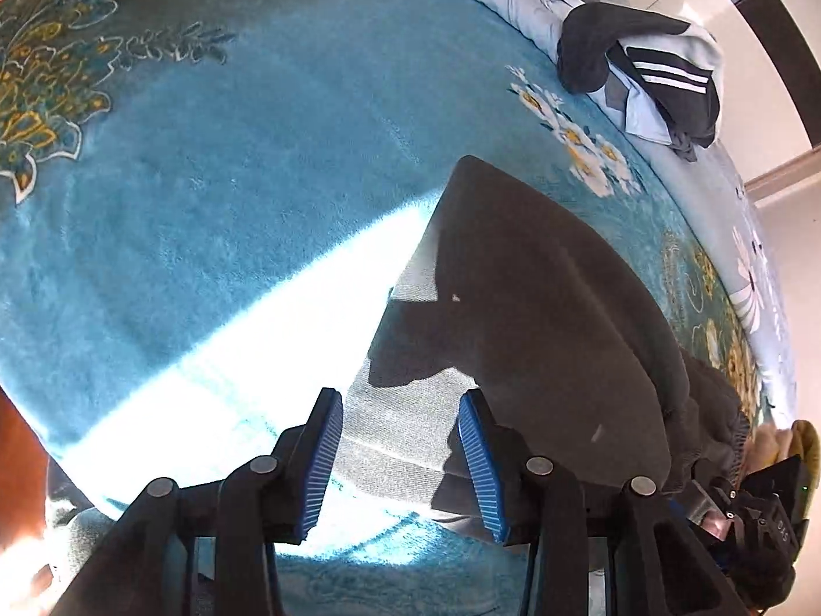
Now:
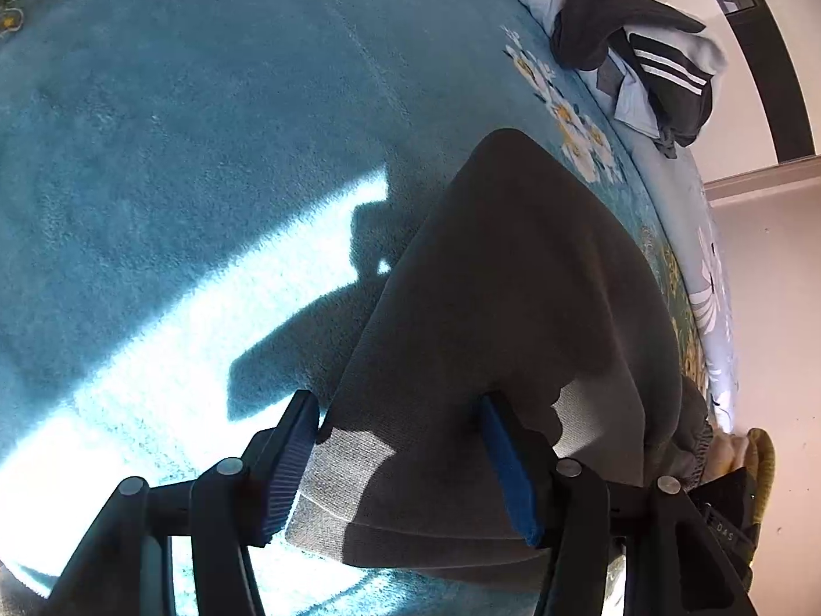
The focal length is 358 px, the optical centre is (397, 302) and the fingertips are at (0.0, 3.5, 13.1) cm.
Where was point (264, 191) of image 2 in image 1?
[315, 228]
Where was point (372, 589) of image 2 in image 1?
[396, 534]
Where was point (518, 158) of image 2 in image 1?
[485, 180]
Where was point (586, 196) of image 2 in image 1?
[553, 209]
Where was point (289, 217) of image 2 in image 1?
[333, 245]
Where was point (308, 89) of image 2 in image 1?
[340, 152]
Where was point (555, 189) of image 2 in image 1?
[522, 206]
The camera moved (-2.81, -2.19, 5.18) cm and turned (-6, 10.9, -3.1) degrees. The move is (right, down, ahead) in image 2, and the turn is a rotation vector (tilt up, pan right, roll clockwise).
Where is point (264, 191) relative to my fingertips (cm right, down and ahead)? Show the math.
Same point in image 1: (315, 228)
Lens distortion: too large to triangulate
Depth by eye ≈ 12.5 cm
Right of the camera ≈ -5.1 cm
Down from the camera ≈ -4.3 cm
From the fingertips = (right, down, depth) - fingertips = (-5.1, -4.3, 12.5) - (0.0, 3.5, 13.1) = (-5.1, -7.8, -0.6) cm
Would the fingertips close on that exact spot? no
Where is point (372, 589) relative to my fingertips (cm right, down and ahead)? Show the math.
Same point in image 1: (396, 534)
Lens distortion: too large to triangulate
Depth by eye ≈ 12.5 cm
Right of the camera ≈ -1.1 cm
Down from the camera ≈ 13.2 cm
From the fingertips = (right, down, depth) - fingertips = (-1.1, 13.2, 12.5) - (0.0, 3.5, 13.1) = (-1.1, 9.7, -0.6) cm
Would the fingertips close on that exact spot? no
